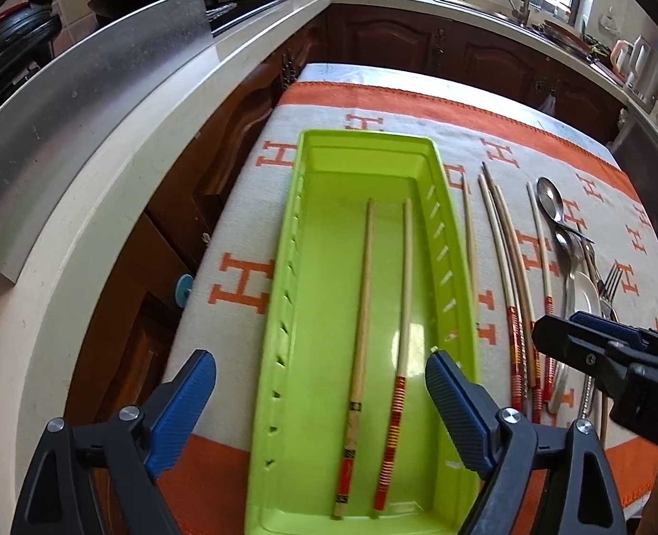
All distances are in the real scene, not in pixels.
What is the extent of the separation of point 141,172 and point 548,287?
34.4cm

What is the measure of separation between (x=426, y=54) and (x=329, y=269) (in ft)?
2.78

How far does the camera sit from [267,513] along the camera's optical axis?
4.88 inches

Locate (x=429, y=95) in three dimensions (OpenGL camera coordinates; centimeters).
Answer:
(15.4, 26.1, -36.8)

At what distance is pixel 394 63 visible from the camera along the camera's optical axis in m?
0.73

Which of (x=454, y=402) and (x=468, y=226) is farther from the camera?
(x=468, y=226)

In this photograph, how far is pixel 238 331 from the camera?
0.645ft

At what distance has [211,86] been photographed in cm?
22.1

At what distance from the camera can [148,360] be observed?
0.783ft

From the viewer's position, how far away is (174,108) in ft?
0.60

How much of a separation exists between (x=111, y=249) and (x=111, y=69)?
0.521 feet

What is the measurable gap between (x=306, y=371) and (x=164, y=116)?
0.22m

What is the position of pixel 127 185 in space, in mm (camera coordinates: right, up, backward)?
(-136, 57, -158)

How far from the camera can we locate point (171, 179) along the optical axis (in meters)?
0.23

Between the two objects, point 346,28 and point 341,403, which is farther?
point 346,28

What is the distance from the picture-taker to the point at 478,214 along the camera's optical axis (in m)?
0.25

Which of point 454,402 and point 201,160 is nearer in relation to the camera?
point 454,402

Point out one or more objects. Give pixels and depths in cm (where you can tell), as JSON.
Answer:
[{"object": "steel plate", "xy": [58, 112]}, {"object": "kitchen counter", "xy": [96, 202], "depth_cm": 13.4}, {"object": "lime green tray", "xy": [290, 248], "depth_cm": 19.3}]
